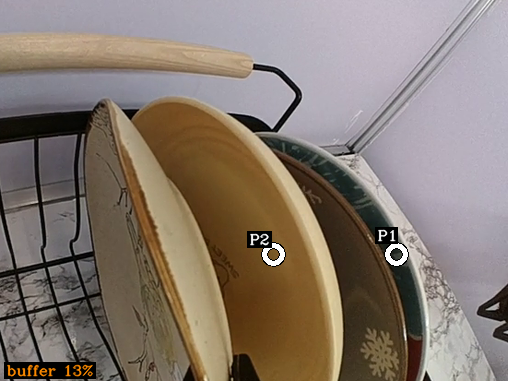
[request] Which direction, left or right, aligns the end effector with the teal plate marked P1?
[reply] right
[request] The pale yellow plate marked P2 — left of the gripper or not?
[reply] no
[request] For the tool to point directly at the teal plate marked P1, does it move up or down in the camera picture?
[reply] up
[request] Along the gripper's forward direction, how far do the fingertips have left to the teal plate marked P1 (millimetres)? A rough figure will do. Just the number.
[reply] 27
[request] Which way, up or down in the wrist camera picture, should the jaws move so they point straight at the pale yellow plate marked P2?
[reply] up
